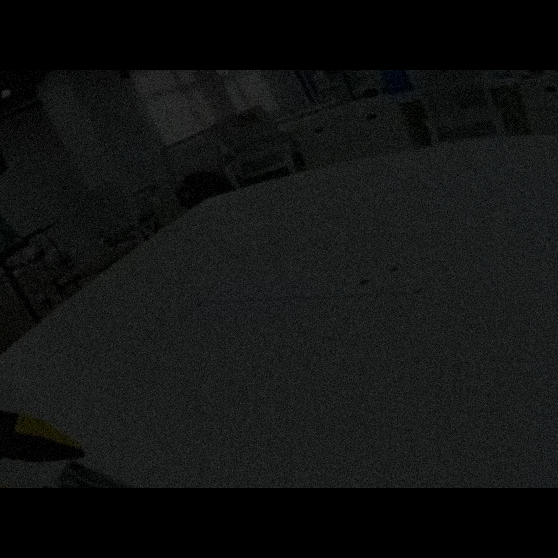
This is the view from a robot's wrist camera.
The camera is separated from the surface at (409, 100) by 2.36m.
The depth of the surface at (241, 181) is 2.82m.
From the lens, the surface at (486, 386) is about 0.22m away.
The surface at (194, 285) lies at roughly 0.55m from the camera.
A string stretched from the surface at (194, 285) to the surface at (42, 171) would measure 4.84m.
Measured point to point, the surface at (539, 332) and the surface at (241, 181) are 2.73m apart.
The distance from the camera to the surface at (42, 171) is 4.24m.
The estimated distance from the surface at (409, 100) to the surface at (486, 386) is 2.61m.
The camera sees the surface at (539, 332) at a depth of 0.24m.
